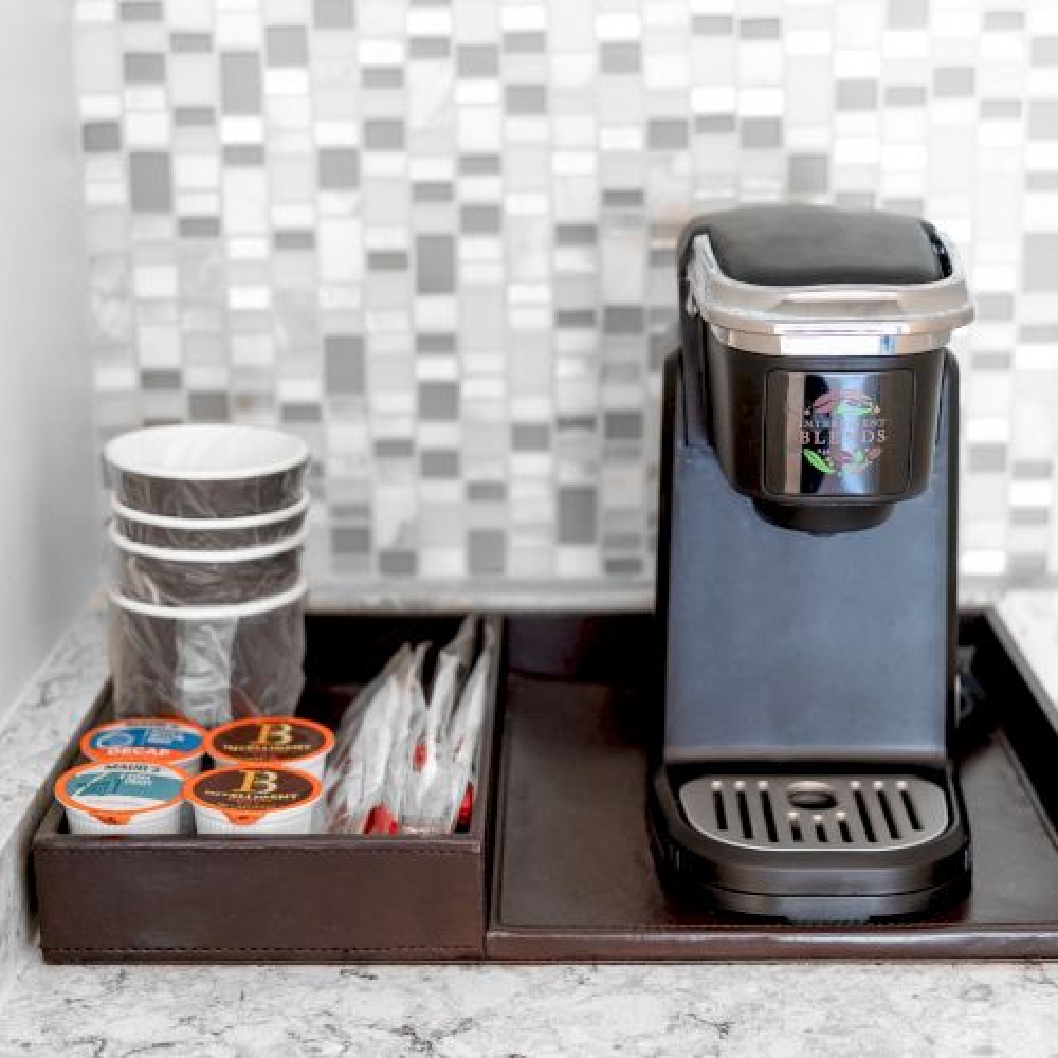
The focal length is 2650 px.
| the single-serve coffee maker real width (centimeters) | 12 |
| width of the brown leather tray at [276, 866] (centimeters) | 18 |
| max dimension of the coffee maker drip tray at [815, 811] (centimeters) | 11 |
| max dimension of the single-serve coffee maker (centimeters) | 28 |
| the coffee pod at [254, 800] span (centimeters) | 5 |
| the coffee pod at [254, 800] z-depth (centimeters) | 102 |
